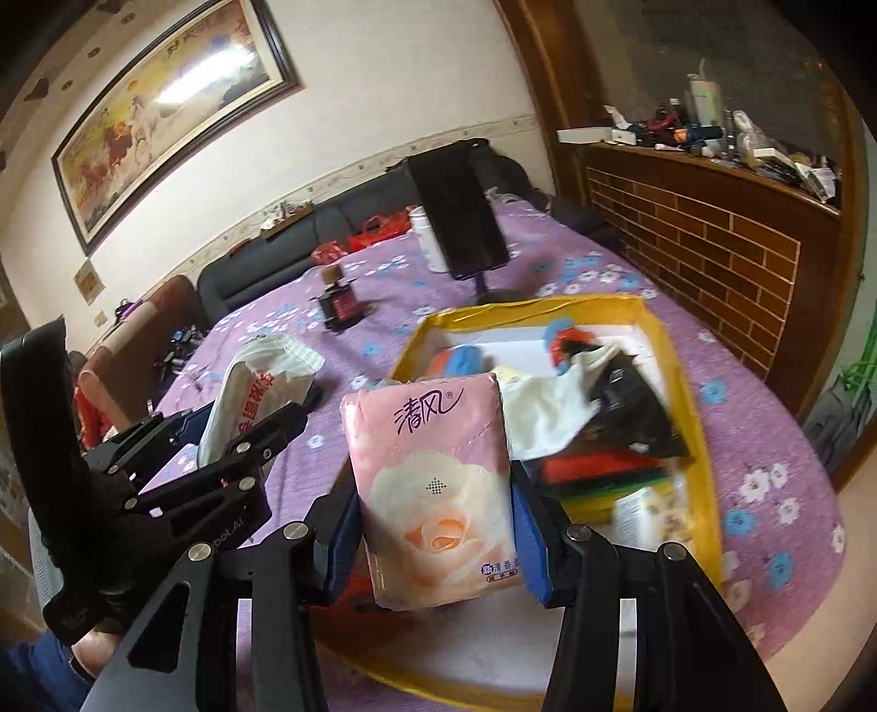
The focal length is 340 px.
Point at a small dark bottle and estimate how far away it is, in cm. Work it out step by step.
Pixel: (342, 310)
Endpoints: (320, 306), (352, 289)
Span in the image = sqrt((352 - 320)^2 + (306 - 289)^2) = 36 px
True span ≈ 5.2 cm
Depth = focal length * true span / span in the image = 340 * 5.2 / 36 = 49.1 cm
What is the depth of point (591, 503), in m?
0.158
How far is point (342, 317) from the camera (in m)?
0.468
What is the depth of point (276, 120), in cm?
124.6
